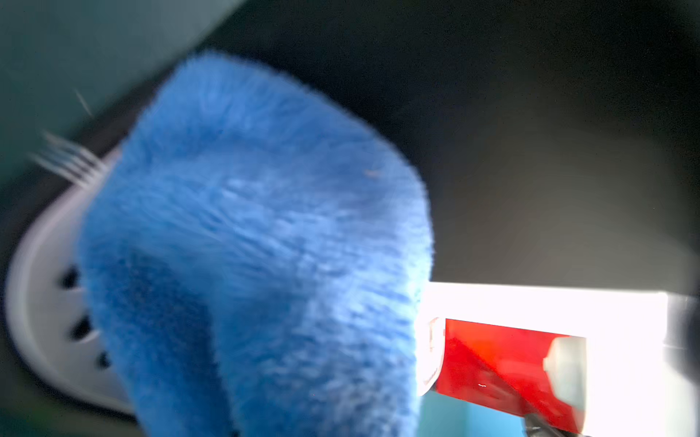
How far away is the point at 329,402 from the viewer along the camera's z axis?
0.051 m

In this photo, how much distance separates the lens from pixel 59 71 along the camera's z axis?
0.212 feet

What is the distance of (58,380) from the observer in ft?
0.231

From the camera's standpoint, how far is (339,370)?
0.051 meters

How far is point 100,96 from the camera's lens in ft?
0.229

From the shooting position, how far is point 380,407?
52 millimetres
